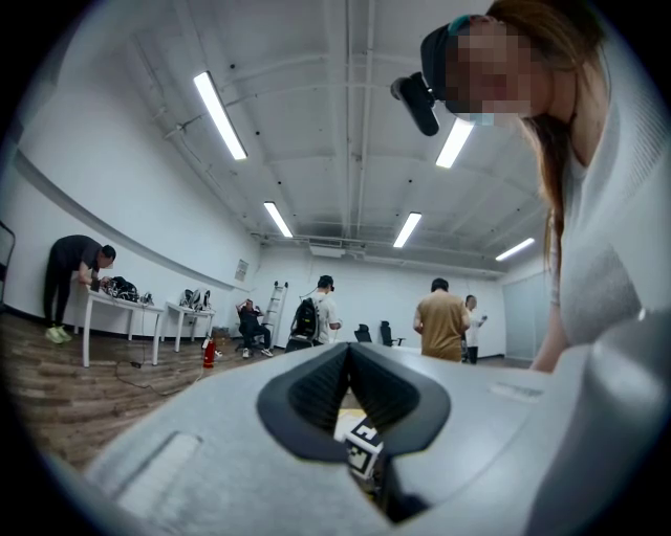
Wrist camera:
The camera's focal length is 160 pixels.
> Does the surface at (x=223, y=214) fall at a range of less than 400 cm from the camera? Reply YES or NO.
YES
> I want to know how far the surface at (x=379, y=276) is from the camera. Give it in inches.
158.0 in
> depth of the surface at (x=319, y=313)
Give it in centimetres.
155.5 cm
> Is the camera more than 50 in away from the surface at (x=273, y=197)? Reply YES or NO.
YES
